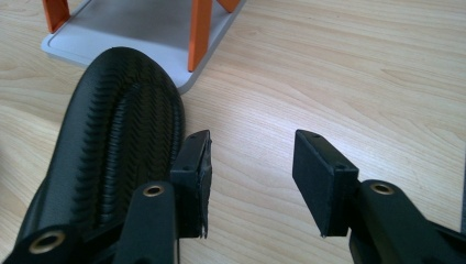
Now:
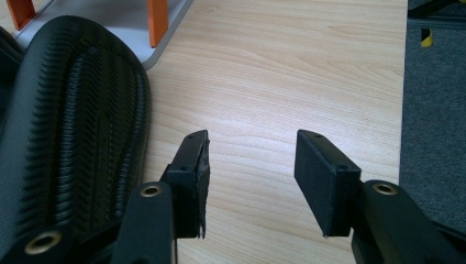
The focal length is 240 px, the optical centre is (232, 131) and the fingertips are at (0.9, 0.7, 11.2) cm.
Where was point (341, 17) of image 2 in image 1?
[396, 59]
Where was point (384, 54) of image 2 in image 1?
[444, 111]
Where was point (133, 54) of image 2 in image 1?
[171, 82]
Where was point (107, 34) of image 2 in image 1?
[148, 65]
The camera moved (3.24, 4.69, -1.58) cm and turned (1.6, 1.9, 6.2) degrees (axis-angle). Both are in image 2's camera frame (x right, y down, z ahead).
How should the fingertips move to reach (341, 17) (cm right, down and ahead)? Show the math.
In image 1: (396, 59)
Lens distortion: small
Without the rotation = (396, 59) rotated by (-1.6, -1.9, -6.2) degrees = (375, 51)
Shift in x = 375 - 341 = 34 px
Pixels from centre = 375 - 232 = 143 px
Depth = (focal length × move right - pixels from centre × move ahead) / shift = (240 × 3.24 - 143 × (-1.58)) / 34 = (777.6 - (-225.94)) / 34 = 1003.54 / 34 = 29.5 cm
Right of the camera ≈ 13.5 cm
Down from the camera ≈ -14.2 cm
Offset = (right, down, depth) - fingertips = (13.5, -14.2, 29.5) - (0.9, 0.7, 11.2) = (12.6, -14.9, 18.3) cm
If I closed now, would that point be between the fingertips? no
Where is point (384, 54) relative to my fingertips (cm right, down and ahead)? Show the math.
In image 1: (444, 111)
Lens distortion: small
Without the rotation = (444, 111) rotated by (-1.6, -1.9, -6.2) degrees = (427, 97)
Shift in x = 427 - 384 = 43 px
Pixels from centre = 427 - 232 = 195 px
Depth = (focal length × move right - pixels from centre × move ahead) / shift = (240 × 3.24 - 195 × (-1.58)) / 43 = (777.6 - (-308.1)) / 43 = 1085.7 / 43 = 25.2 cm
Right of the camera ≈ 16.1 cm
Down from the camera ≈ -8.2 cm
Offset = (right, down, depth) - fingertips = (16.1, -8.2, 25.2) - (0.9, 0.7, 11.2) = (15.2, -8.9, 14.0) cm
If I closed now, would that point be between the fingertips? no
